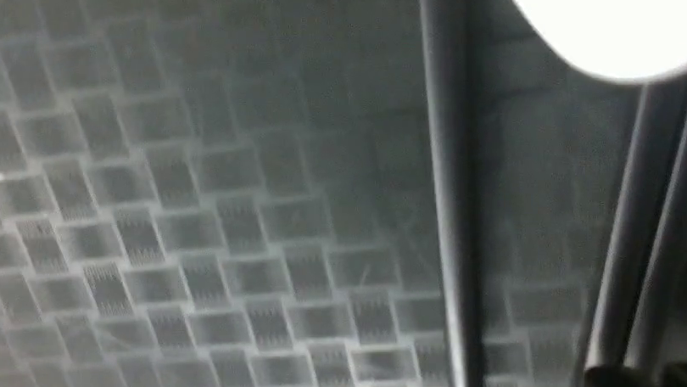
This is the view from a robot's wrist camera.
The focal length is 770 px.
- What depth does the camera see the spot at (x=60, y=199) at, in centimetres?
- 14.8 cm.
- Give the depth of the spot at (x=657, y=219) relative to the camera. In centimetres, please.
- 13.1 cm.
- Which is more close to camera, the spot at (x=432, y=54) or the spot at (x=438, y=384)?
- The spot at (x=432, y=54).
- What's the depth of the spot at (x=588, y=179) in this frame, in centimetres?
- 13.1 cm.
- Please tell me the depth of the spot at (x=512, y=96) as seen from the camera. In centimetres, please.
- 12.7 cm.
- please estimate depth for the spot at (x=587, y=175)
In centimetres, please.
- 13.1 cm.
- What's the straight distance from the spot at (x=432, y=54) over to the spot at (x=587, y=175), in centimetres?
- 3.3 cm.
